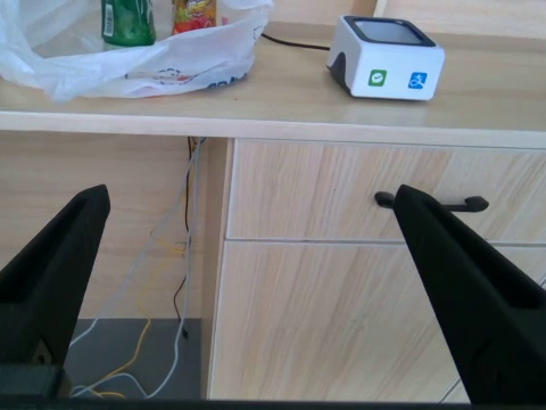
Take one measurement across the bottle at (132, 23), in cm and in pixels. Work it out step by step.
Physical span: about 6.3 cm
Edges: (102, 23), (154, 23)
Apparent span = 154 - 102 = 52 px
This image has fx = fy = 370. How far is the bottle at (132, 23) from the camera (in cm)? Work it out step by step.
Depth = focal length * physical span / apparent span = 370 * 6.3 / 52 = 44.8 cm
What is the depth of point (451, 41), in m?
0.627
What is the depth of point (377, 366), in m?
0.663
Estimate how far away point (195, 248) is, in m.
1.064
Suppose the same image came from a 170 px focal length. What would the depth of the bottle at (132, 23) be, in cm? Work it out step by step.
Depth = focal length * physical span / apparent span = 170 * 6.3 / 52 = 20.6 cm
